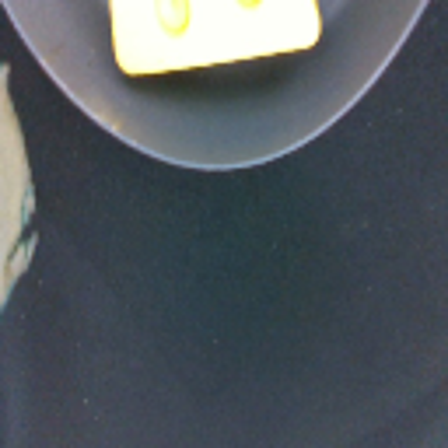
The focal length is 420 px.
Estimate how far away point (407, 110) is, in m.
0.134
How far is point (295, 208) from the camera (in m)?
0.140
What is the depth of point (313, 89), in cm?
11.4
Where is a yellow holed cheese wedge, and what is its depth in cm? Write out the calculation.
Position in the image: (215, 33)
Endpoints: (113, 38), (320, 38)
Span in the image = 320 - 113 = 207 px
True span ≈ 5.2 cm
Distance from the camera = focal length · true span / span in the image = 420 · 5.2 / 207 = 10.6 cm
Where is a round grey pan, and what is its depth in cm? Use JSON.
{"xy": [246, 124], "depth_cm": 11.5}
